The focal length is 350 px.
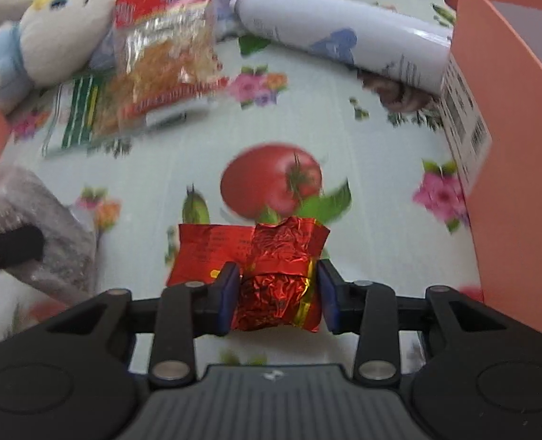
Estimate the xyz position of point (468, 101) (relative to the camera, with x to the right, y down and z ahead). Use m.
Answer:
(0.124, -0.071, 0.185)

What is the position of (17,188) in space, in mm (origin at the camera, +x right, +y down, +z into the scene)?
(-143, -14, 160)

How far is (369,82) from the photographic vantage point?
0.28 m

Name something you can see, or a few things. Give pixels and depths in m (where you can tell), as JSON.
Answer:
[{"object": "clear packet", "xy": [27, 199]}, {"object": "red foil snack", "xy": [274, 265], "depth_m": 0.139}]

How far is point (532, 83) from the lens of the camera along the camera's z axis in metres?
0.11

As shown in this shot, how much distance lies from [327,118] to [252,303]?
0.17 meters

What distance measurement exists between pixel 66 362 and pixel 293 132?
9.05 inches

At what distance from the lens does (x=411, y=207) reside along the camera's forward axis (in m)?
0.21

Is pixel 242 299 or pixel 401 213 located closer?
pixel 242 299

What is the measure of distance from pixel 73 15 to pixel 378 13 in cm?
29.3

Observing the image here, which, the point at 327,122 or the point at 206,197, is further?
the point at 327,122

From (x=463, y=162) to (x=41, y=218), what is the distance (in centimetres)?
26.2

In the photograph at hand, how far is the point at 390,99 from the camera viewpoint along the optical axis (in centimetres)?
26.7

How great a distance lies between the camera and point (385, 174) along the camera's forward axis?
227 mm

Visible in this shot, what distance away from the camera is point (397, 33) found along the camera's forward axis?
9.20 inches

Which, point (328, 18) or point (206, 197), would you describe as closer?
point (206, 197)

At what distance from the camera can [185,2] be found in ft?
0.96

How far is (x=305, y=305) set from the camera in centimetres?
13.4
